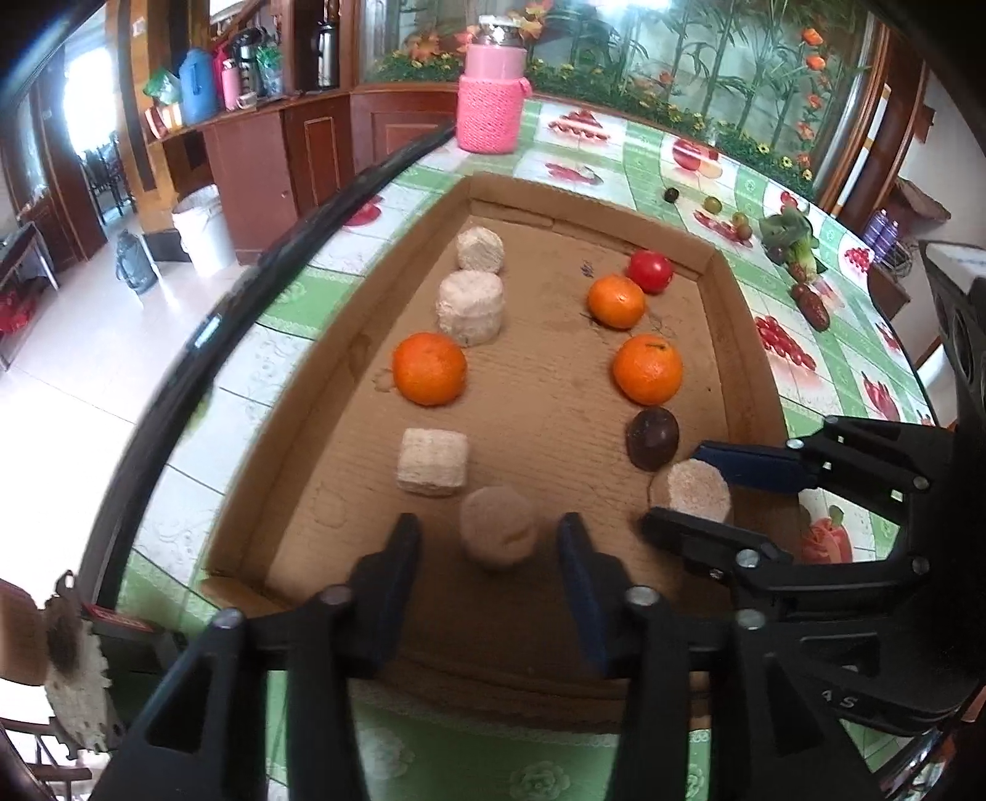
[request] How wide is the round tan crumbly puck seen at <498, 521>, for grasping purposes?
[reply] 0.023 m
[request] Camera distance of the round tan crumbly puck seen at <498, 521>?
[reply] 0.109 m
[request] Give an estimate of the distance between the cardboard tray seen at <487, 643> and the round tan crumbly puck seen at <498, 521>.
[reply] 0.048 m
